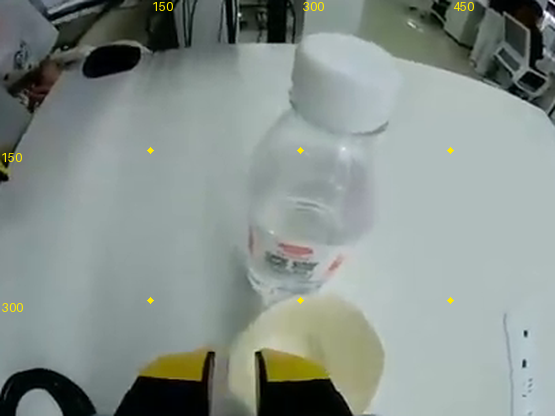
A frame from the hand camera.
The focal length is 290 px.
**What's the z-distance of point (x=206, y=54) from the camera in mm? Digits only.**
388

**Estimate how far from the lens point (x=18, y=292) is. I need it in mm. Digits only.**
174

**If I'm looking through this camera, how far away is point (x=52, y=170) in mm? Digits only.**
250

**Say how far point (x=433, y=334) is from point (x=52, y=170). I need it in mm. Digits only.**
421

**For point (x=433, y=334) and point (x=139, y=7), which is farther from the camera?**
point (x=139, y=7)

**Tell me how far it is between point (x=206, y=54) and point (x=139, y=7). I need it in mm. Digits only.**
2862

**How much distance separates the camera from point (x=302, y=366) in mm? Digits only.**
92

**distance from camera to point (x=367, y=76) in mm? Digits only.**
69

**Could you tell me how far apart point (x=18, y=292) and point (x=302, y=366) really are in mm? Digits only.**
259

